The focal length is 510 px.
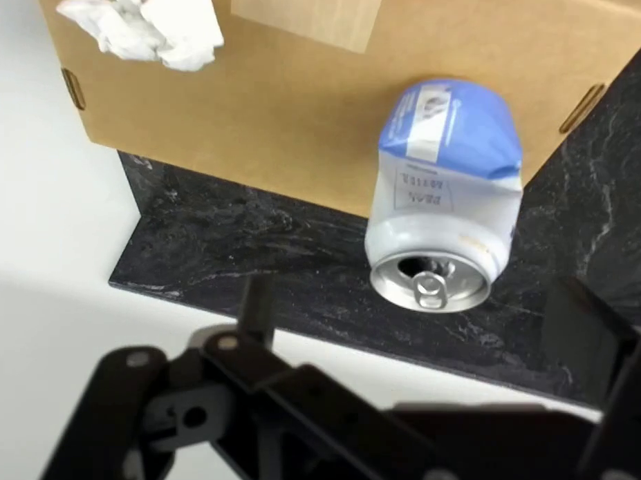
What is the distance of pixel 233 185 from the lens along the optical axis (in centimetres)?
54.9

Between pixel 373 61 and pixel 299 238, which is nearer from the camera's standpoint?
pixel 373 61

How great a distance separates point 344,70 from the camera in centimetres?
28.6

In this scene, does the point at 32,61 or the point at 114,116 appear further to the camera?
the point at 32,61

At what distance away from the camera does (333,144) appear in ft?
1.106

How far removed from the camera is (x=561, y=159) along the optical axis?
0.412 metres

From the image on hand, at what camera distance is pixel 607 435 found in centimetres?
7.9

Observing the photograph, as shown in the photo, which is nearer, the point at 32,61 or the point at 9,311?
the point at 9,311

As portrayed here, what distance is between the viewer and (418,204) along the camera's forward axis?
0.729 feet

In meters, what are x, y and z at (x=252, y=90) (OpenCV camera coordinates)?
(-0.042, -0.093, 0.315)

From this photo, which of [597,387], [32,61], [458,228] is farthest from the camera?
[32,61]

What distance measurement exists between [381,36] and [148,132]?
0.194 metres

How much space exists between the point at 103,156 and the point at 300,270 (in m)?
0.317

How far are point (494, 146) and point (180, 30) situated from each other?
0.166 metres

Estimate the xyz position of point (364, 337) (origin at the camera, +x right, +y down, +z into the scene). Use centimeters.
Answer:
(5.2, 11.7, 60.7)

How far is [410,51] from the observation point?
10.48 inches

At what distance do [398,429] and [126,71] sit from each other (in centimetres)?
31.3

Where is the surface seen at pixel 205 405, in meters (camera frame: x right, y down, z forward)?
(-0.026, 0.037, 0.113)

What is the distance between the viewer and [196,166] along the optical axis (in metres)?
0.393

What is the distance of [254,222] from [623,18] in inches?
17.20

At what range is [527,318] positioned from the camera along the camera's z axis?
0.628 m

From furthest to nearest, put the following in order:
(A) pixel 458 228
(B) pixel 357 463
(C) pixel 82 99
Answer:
(C) pixel 82 99, (A) pixel 458 228, (B) pixel 357 463

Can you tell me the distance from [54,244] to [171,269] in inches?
6.05
